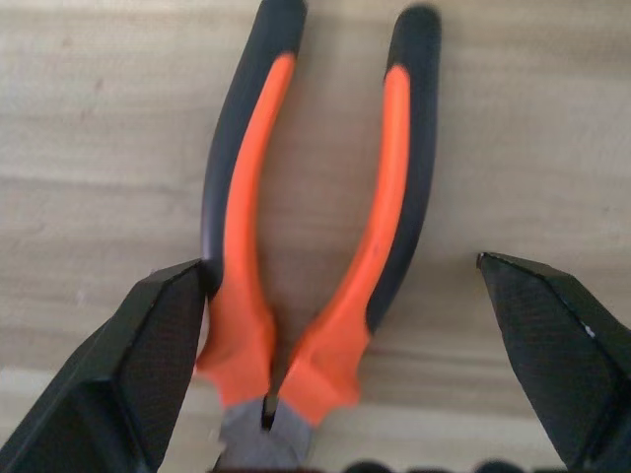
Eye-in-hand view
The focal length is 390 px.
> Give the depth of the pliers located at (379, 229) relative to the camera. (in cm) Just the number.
8.8
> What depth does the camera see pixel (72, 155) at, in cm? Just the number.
10.9
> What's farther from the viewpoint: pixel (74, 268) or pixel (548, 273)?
pixel (74, 268)
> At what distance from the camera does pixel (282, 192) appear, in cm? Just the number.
10.4
